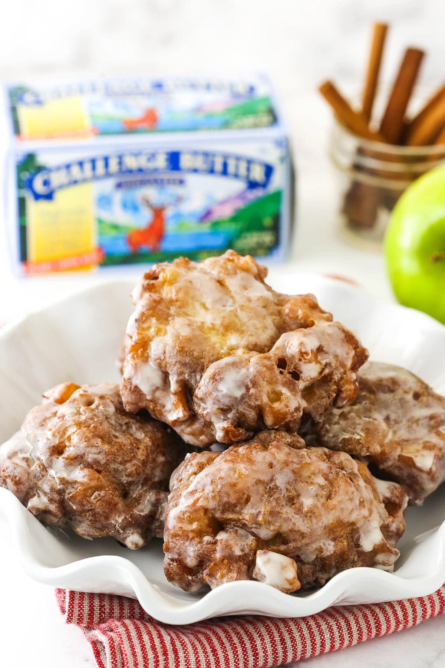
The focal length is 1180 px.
Which is nearer in depth, the glazed apple fritter at (233, 351) or the challenge butter package? Answer: The glazed apple fritter
How far does the cinnamon stick at (373, 68) lie from the point of view of this shot (centimetres)? Answer: Approximately 56.2cm
The glazed apple fritter at (233, 351): how wide (centimetres)? Answer: Approximately 7.3cm
Estimate how far the cinnamon stick at (373, 68) lies from the glazed apple fritter at (233, 351) in the physical scene. In centimetres, please. Answer: Approximately 24.4cm
How big is the challenge butter package along its longest side (centimetres)? Answer: Approximately 12.6cm
